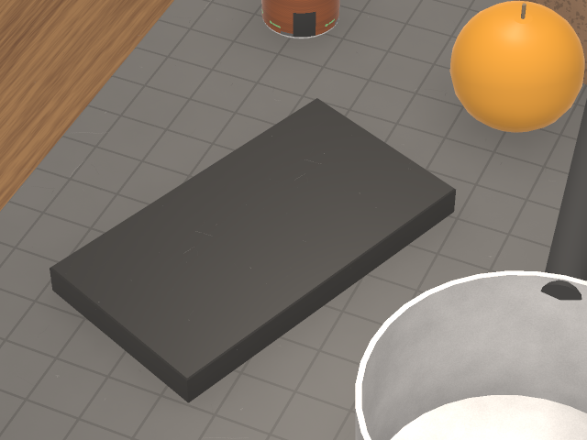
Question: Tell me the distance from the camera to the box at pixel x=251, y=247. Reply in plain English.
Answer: Roughly 101.3 cm.

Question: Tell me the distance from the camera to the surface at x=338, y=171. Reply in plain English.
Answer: Roughly 105.9 cm.

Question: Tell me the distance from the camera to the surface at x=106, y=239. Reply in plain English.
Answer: Roughly 101.8 cm.

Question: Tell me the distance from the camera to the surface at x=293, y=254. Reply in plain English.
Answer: Roughly 100.9 cm.

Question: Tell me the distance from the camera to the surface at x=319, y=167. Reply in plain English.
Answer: Roughly 106.2 cm.

